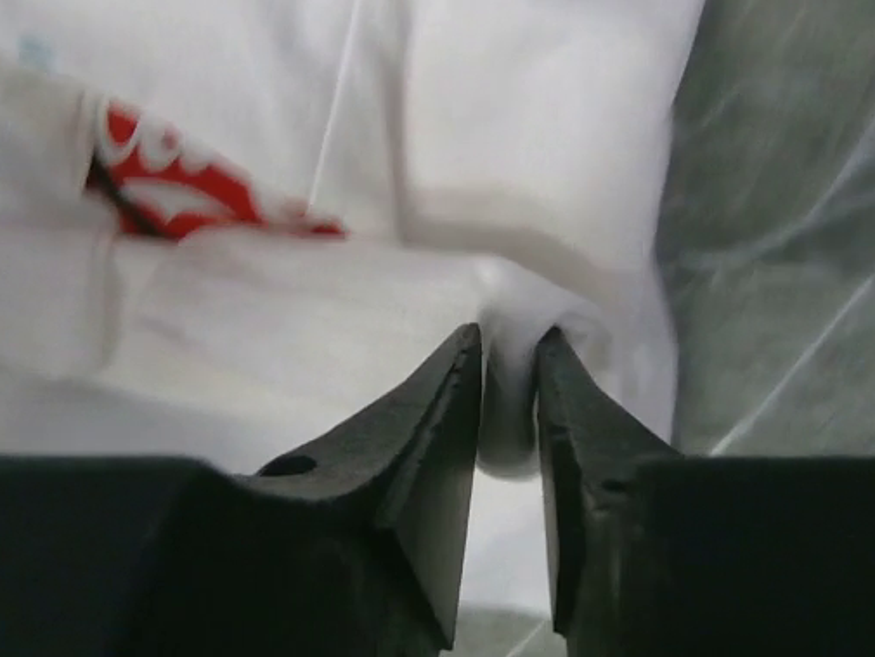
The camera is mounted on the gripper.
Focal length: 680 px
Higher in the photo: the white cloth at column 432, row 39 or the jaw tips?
the white cloth at column 432, row 39

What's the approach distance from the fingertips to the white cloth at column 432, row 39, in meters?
~0.053 meters

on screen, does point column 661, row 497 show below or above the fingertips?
below

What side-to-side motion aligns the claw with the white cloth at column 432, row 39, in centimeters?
1.7 centimeters to the left

